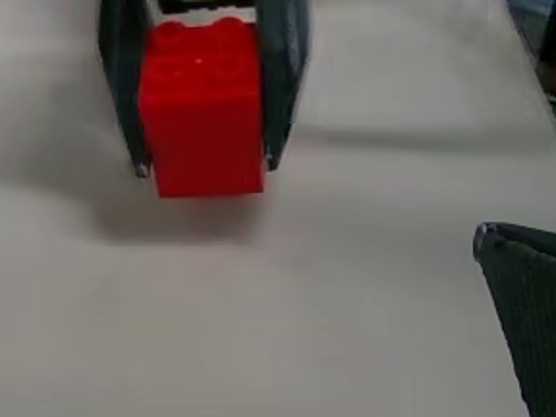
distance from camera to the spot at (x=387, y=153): 248 mm
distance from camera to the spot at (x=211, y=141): 201 mm
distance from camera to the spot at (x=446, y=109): 267 mm
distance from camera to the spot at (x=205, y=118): 196 mm
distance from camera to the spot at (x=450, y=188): 237 mm
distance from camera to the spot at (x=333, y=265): 213 mm
